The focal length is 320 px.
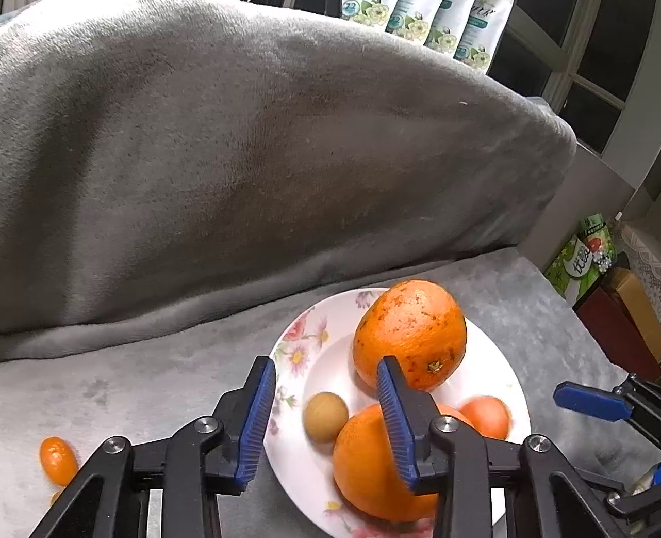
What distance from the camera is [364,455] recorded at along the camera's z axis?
0.119 m

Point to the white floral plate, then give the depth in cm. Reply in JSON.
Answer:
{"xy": [513, 379], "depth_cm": 19.3}

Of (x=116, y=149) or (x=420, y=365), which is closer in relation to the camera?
(x=116, y=149)

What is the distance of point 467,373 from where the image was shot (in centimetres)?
20.9

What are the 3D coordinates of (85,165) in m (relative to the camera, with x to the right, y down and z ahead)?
(-0.116, -0.051, 0.111)

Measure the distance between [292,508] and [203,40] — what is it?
22.9cm

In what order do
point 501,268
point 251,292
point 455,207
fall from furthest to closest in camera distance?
point 501,268 → point 455,207 → point 251,292

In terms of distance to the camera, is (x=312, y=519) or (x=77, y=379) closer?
(x=312, y=519)

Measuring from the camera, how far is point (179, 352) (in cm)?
18.4

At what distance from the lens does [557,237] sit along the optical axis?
0.549 meters

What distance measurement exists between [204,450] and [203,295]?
6.09 inches

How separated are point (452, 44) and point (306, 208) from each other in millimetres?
349

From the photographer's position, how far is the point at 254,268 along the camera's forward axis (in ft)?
0.702

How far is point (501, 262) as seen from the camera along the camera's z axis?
35.3 centimetres

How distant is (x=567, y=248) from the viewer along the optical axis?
0.595m

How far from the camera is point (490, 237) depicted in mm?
341

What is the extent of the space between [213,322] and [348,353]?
95 millimetres

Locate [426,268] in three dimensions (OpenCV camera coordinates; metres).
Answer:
(0.097, -0.001, 0.311)

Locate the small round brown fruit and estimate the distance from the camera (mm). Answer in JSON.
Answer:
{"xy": [326, 416], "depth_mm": 148}
